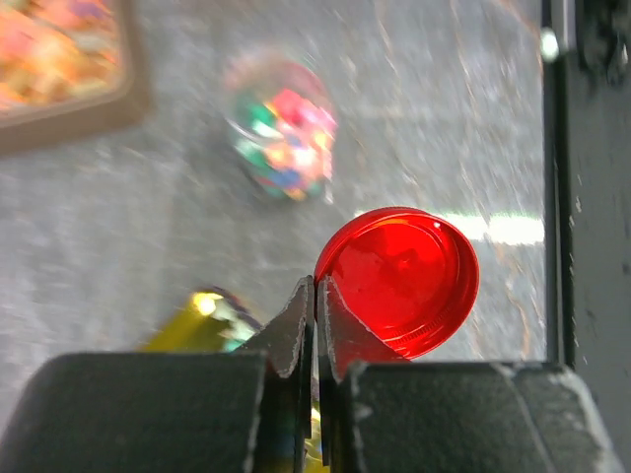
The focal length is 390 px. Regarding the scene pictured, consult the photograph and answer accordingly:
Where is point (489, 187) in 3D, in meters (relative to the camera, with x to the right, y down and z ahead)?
(0.151, -0.045, 0.345)

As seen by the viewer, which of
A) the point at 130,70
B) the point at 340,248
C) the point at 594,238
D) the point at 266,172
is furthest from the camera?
the point at 594,238

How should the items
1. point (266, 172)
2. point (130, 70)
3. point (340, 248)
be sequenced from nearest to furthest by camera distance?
point (340, 248) < point (266, 172) < point (130, 70)

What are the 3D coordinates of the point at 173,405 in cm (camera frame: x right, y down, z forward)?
(-1.2, 1.4, 3.2)

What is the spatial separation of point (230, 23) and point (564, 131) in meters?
0.333

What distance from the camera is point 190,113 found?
360 millimetres

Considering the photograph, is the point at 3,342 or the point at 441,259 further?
the point at 3,342

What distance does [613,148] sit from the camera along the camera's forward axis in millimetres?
348

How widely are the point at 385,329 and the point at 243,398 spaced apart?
0.136 m

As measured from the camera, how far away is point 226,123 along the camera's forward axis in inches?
14.09

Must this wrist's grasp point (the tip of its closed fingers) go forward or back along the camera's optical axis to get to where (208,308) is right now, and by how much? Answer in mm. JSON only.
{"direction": "forward", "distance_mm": 133}

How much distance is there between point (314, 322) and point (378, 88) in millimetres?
308

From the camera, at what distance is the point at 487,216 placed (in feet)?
1.120

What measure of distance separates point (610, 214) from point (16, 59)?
0.562m

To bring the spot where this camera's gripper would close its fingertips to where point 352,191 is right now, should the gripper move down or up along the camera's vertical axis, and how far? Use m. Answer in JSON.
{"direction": "up", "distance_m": 0.060}

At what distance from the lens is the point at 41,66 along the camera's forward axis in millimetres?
355

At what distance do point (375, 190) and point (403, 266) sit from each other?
19.9cm

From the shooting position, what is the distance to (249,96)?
14.17 inches

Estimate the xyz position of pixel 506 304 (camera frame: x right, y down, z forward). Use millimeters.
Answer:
(159, 57, 330)

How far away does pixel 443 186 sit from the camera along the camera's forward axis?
1.135ft

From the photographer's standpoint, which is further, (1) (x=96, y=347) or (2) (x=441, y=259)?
(1) (x=96, y=347)

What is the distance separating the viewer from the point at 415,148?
35.2 cm

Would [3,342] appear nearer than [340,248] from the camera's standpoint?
No

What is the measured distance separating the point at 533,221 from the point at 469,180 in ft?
0.217

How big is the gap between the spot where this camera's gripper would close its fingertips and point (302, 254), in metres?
0.190

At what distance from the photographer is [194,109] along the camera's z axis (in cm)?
36.1

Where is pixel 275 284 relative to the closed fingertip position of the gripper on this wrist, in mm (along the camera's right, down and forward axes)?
(-38, 21, 186)
